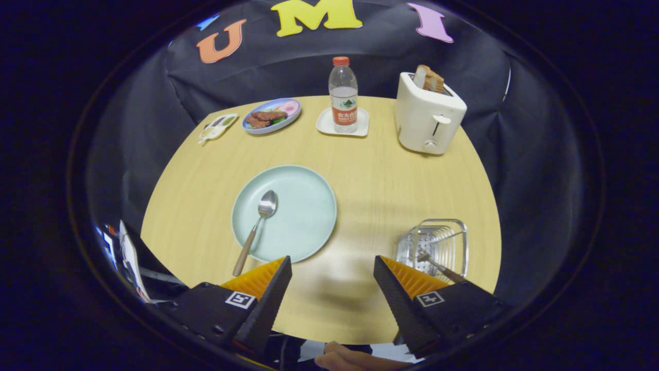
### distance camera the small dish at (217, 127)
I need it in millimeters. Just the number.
493

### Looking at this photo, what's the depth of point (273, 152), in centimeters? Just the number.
40.3

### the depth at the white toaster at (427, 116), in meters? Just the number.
0.250

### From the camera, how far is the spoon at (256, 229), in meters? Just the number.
0.268

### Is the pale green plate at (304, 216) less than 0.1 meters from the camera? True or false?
False.

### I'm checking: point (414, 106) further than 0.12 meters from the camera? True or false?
True.

